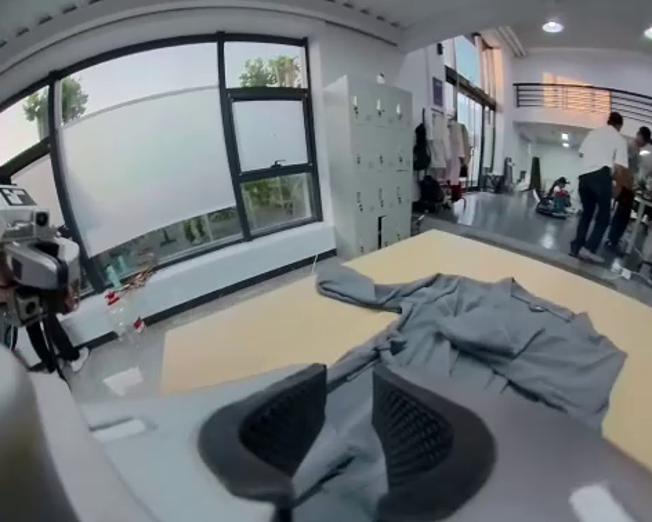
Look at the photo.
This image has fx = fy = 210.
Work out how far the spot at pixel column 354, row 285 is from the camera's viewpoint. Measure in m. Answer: approximately 0.477 m
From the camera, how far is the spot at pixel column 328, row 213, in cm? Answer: approximately 247.3 cm
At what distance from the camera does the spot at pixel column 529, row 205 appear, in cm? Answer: approximately 315.6 cm
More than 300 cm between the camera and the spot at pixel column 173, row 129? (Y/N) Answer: N
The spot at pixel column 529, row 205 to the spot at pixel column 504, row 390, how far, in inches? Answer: approximately 205.1 in
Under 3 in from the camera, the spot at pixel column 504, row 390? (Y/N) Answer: N
